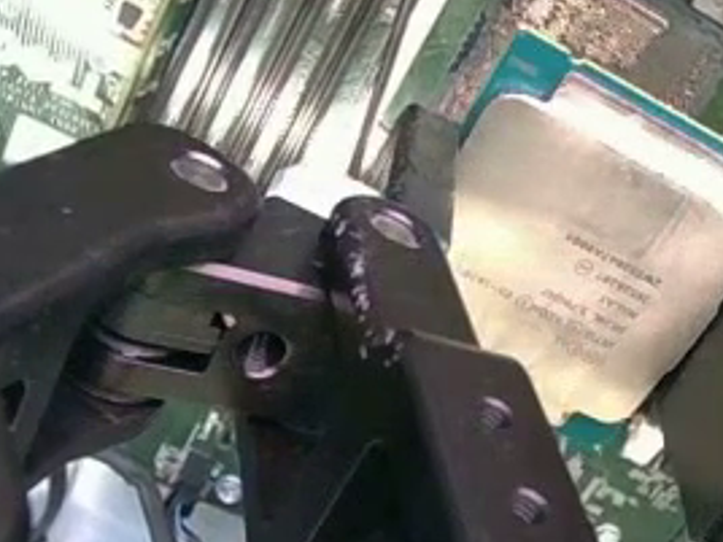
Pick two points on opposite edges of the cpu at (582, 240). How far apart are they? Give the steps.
True span ≈ 4.2 cm
Opposite edges: (456, 164), (712, 320)
Span in pixels = √((712 - 456)² + (320 - 164)²) = 300 px
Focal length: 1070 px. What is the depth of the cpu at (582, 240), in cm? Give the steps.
Distance from the camera = focal length · true span / span in pixels = 1070 · 4.2 / 300 = 15.0 cm
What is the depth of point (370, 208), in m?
0.114
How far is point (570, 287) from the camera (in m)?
0.147
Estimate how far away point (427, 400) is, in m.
0.083
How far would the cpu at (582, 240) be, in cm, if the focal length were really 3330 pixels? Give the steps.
Distance from the camera = focal length · true span / span in pixels = 3330 · 4.2 / 300 = 46.6 cm
